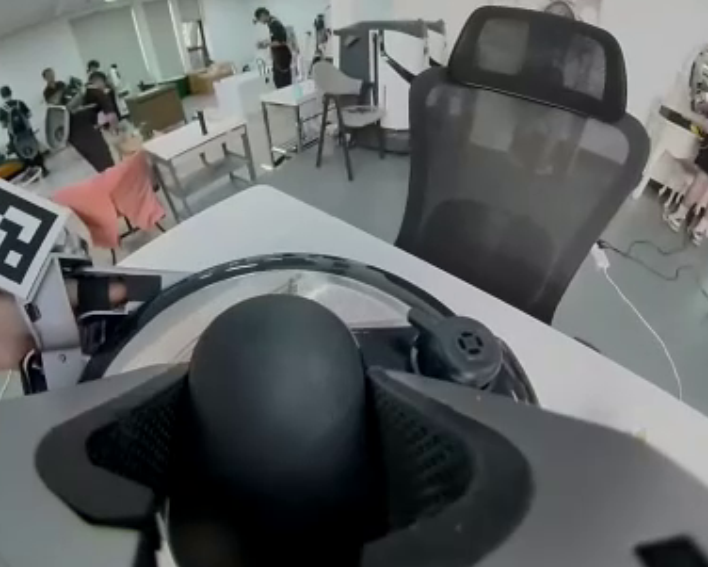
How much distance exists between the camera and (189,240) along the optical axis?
1.799 ft

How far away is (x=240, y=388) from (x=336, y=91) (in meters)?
2.20

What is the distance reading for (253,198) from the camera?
63.7 cm

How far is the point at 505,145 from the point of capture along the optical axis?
55.8cm

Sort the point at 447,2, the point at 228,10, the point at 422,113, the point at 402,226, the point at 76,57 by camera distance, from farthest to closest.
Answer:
1. the point at 228,10
2. the point at 76,57
3. the point at 447,2
4. the point at 402,226
5. the point at 422,113

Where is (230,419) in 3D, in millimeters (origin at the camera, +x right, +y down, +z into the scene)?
(-32, 39, 74)

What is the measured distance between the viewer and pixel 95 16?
2.35 meters

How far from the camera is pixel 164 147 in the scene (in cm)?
153.3

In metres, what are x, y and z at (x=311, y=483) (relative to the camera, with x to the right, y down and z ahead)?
(-0.010, 0.059, 0.078)

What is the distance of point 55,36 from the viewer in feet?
6.60

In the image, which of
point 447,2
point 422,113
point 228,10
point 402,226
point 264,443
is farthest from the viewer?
point 228,10

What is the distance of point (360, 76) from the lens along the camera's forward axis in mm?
1964

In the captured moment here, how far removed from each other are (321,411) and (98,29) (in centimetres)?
698.0

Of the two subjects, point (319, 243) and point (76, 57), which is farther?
point (76, 57)

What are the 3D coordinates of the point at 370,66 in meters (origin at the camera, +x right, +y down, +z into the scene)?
(0.210, -1.678, 1.888)

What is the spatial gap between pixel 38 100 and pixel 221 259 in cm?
625.7

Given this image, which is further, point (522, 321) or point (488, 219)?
point (488, 219)

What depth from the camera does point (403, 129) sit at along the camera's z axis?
7.179ft

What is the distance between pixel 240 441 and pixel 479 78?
0.68 metres

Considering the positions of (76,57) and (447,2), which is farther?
(76,57)

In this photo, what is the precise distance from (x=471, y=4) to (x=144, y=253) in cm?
352.3

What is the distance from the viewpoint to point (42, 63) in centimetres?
208.3

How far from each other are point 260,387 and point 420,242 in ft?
2.41
